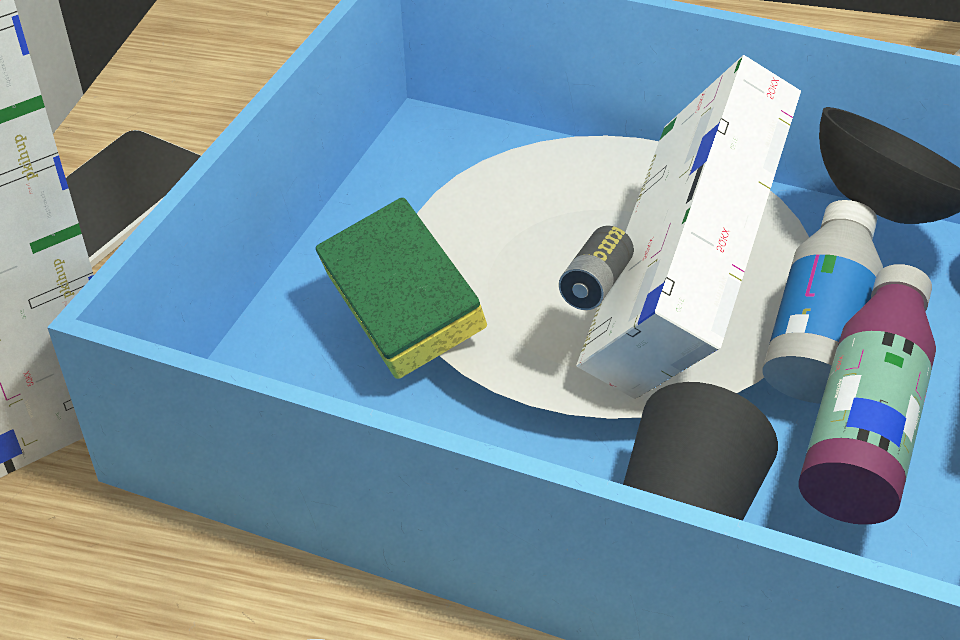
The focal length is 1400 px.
Let me know the depth of the bottle near column 822, row 299.
Close to 29.9in.
Need depth of the box near column 692, row 231 from the camera.
Somewhere near 28.7in.
Depth to the battery near column 596, row 268, please.
I'd estimate 29.4in.
Compared with the spot at column 796, row 379, is the spot at column 105, row 216 closer to the camera?
No
How far is it from the bottle near column 822, row 299 over to the battery near column 596, row 268?
About 5.0in.
I'm checking: the sponge near column 401, row 287 further than 68in from the camera?
No
